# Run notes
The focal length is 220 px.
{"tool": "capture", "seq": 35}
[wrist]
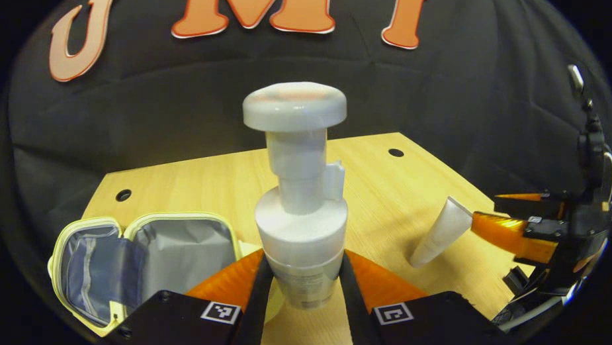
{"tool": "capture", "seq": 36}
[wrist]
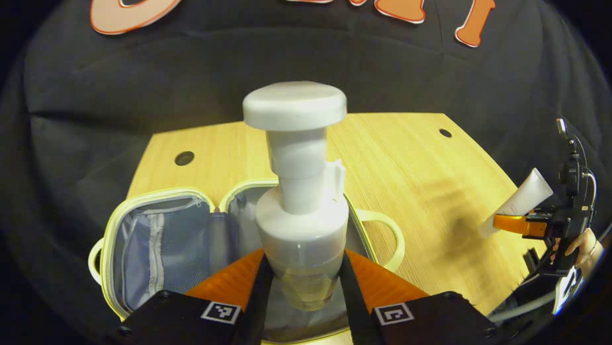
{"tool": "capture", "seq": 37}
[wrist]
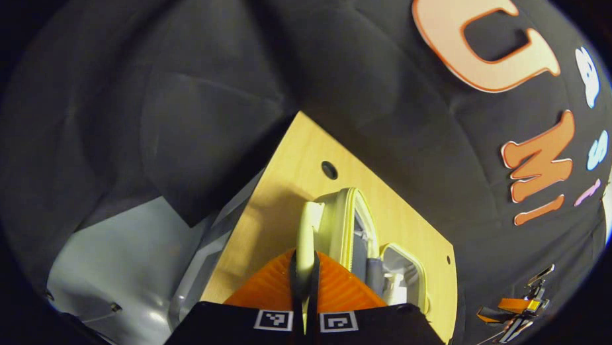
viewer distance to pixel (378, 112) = 48.2 cm
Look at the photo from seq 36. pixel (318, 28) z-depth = 36.7 cm
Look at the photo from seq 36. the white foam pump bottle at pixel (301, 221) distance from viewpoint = 9.2 cm
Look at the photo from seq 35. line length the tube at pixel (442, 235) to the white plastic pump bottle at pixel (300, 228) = 28.9 cm
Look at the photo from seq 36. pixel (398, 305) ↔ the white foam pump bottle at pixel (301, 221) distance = 6.2 cm
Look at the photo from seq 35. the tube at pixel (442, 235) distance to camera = 26.6 cm
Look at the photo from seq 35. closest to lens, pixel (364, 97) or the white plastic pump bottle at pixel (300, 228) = The white plastic pump bottle at pixel (300, 228)
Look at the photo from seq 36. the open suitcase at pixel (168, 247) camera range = 29.1 cm
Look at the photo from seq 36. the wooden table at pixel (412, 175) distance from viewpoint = 52.2 cm
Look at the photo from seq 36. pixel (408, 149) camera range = 59.7 cm
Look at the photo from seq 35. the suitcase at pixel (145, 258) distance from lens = 29.1 cm
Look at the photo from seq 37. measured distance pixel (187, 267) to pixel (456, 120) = 130.9 cm
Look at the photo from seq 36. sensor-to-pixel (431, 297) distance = 6.6 cm
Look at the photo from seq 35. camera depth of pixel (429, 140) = 93.6 cm
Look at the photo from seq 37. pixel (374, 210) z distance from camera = 59.7 cm
